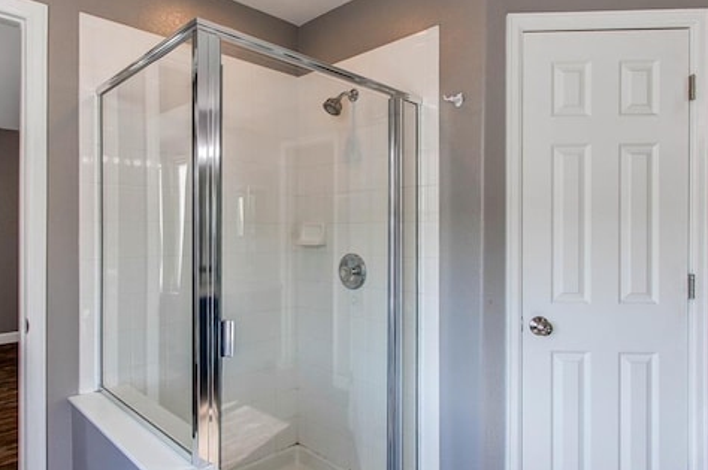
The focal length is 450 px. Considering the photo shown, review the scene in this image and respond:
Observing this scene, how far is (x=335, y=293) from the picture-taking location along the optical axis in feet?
7.72

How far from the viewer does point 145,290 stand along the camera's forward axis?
5.60ft

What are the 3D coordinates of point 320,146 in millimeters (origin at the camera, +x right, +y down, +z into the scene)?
(-181, -458, 2314)

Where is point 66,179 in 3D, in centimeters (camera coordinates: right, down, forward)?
(-113, -22, 167)

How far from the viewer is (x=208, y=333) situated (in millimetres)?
1323

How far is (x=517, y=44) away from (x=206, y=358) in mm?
1639

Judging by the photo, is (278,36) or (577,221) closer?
(577,221)

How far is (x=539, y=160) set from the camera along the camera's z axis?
1824 millimetres

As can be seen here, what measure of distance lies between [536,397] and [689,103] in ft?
4.12

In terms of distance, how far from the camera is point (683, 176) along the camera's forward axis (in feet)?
5.88

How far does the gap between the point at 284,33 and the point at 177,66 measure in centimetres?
129

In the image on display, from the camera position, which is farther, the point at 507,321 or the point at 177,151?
the point at 507,321

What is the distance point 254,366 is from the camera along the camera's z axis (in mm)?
2302

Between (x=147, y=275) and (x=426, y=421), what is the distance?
1343 millimetres

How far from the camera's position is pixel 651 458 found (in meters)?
1.83

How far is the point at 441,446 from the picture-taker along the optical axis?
6.42ft

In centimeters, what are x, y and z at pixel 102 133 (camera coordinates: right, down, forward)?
(-103, -42, 175)

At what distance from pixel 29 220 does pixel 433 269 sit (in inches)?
63.8

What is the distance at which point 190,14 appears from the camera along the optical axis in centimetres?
209

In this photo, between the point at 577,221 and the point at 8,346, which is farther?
the point at 8,346

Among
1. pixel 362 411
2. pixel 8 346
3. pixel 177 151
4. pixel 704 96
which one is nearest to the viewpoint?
pixel 177 151

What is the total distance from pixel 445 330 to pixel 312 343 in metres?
0.81

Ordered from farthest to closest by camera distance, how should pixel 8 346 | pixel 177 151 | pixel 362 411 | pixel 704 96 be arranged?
pixel 8 346
pixel 362 411
pixel 704 96
pixel 177 151
